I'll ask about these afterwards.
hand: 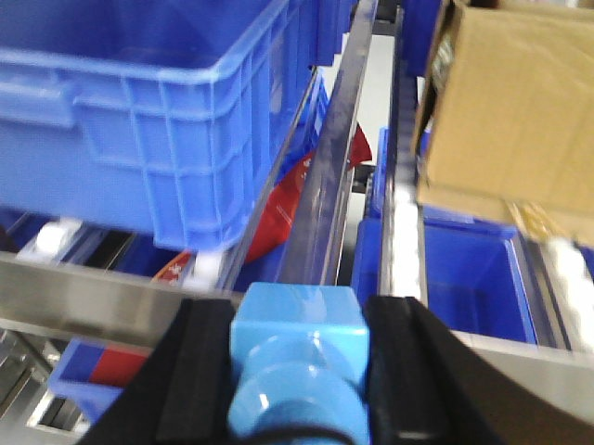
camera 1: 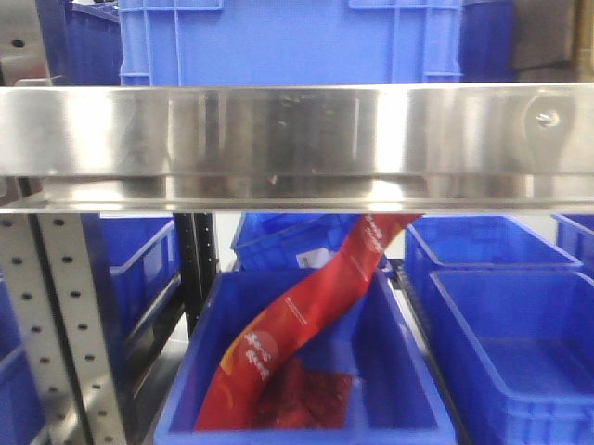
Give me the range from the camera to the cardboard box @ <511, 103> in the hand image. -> 415 millimetres from the camera.
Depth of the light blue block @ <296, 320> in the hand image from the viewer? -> 98 millimetres.
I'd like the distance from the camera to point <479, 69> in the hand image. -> Approximately 407 millimetres.
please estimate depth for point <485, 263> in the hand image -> 1033 millimetres or so.
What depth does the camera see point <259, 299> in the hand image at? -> Point <259, 299> in the hand image sits about 109 millimetres away.
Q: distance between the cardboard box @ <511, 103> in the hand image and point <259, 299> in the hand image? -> 384 millimetres or so.
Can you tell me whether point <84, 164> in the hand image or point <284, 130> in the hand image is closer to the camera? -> Point <84, 164> in the hand image is closest.
